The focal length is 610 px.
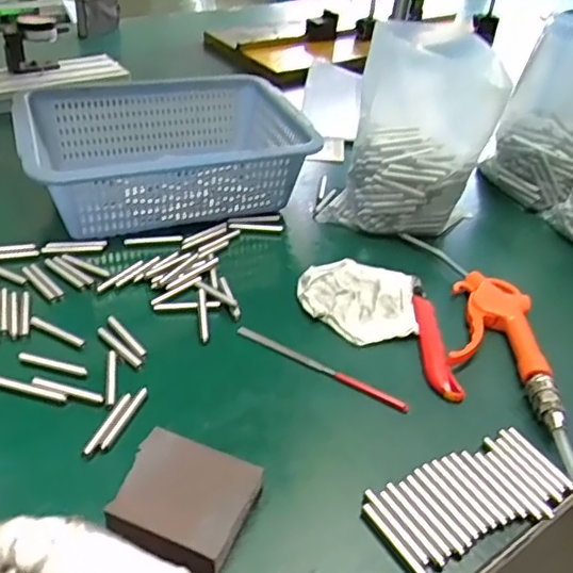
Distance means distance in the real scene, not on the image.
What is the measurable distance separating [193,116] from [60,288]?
33.1cm

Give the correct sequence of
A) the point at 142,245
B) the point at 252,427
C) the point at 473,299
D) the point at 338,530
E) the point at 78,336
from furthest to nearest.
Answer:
the point at 142,245
the point at 473,299
the point at 78,336
the point at 252,427
the point at 338,530

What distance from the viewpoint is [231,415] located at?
469 millimetres

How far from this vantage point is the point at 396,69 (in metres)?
0.604

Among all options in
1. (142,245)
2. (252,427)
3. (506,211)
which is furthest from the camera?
(506,211)

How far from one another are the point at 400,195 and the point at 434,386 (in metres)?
0.228

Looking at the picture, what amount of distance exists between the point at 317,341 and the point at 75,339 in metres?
0.209

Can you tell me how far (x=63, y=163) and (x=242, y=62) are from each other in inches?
20.71

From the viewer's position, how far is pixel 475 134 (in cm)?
61.7

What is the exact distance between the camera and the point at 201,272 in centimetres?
59.7

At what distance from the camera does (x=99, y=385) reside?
1.564ft

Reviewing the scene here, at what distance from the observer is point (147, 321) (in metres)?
0.539

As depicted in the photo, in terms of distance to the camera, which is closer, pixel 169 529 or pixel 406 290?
pixel 169 529

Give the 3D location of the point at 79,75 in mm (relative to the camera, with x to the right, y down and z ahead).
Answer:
(-329, -336, 972)

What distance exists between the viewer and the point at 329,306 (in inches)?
22.08

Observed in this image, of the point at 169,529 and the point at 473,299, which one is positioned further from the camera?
the point at 473,299

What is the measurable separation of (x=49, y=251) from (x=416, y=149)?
0.395 meters

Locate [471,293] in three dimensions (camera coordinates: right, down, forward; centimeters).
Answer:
(18.1, 0.7, 59.9)

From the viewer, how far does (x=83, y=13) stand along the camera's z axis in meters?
1.174

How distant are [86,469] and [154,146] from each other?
494 millimetres

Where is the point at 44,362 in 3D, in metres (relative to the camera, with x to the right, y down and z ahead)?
(-0.194, 0.061, 0.489)

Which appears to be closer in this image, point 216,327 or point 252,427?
point 252,427

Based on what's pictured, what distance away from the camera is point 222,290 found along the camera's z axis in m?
0.579
